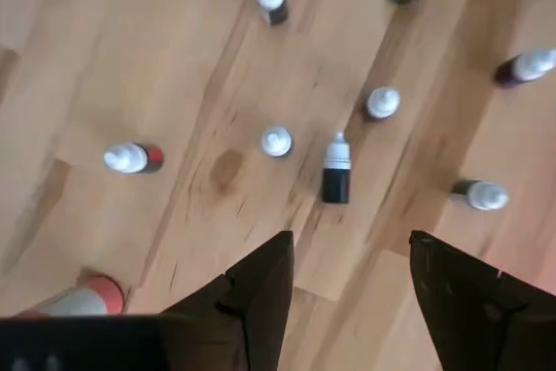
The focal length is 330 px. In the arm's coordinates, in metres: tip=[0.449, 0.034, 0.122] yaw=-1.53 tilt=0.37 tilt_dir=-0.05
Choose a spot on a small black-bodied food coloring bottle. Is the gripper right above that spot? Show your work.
Small black-bodied food coloring bottle: at (337, 172)
Going straight down, the gripper lands at: (332, 213)
Gap right in the picture ~ 0.001 m
Gap up in the picture ~ 0.028 m
Picture right, in the arm's axes = (cos(yaw), sin(yaw)) = (cos(-1.53), sin(-1.53)) = (0.041, -0.999)
Picture up, in the arm's axes = (-sin(yaw), cos(yaw)) = (0.999, 0.041)
Move = gap right * picture right + gap up * picture up = 0.001 * (0.041, -0.999) + 0.028 * (0.999, 0.041) = (0.028, 0.000) m
Target = tip + move = (0.449, 0.034) + (0.028, 0.000) = (0.477, 0.034) m
Length of the move = sqrt(0.028**2 + 0.000**2) = 0.028 m
Lined up (within 0.02 m)? 0.028 >= 0.02, so no
